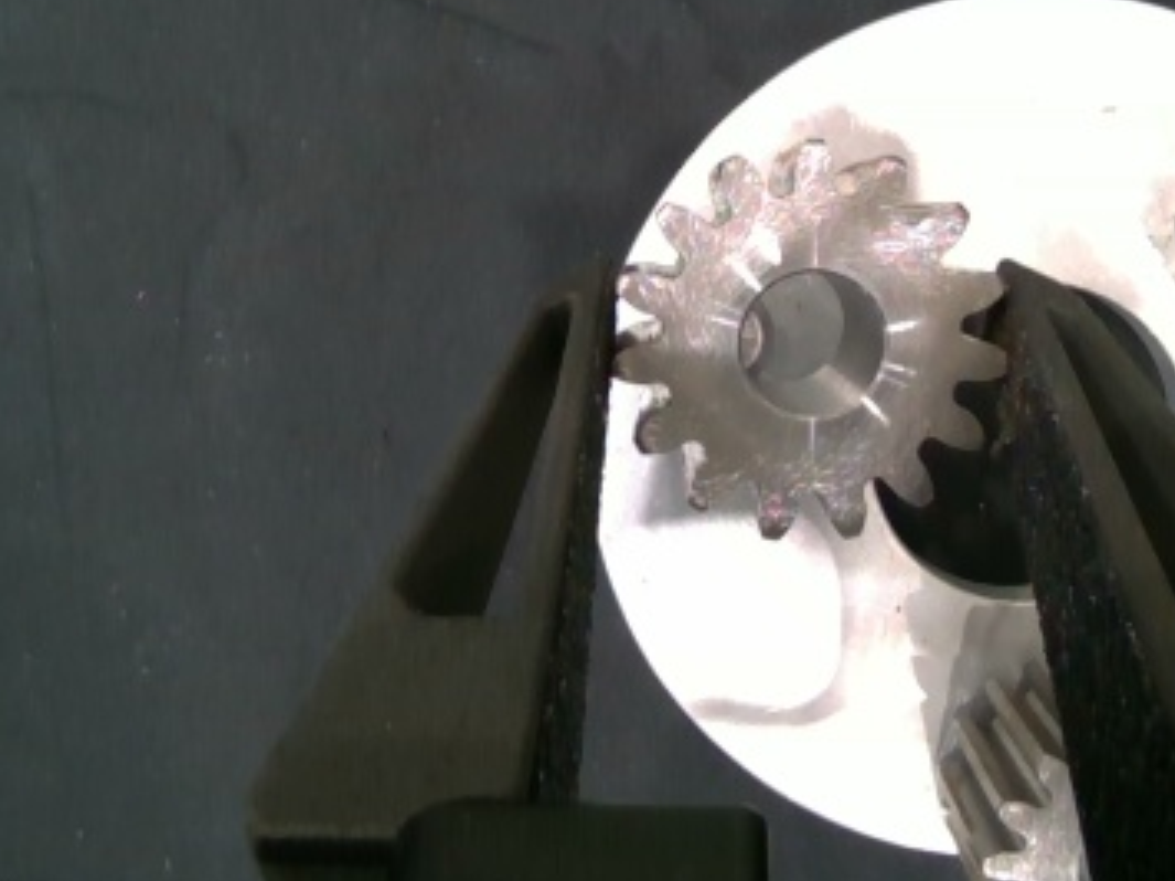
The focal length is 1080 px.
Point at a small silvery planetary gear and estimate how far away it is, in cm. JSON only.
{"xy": [815, 246], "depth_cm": 11.4}
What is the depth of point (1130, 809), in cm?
8.0
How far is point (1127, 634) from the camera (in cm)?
7.9
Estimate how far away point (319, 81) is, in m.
0.165
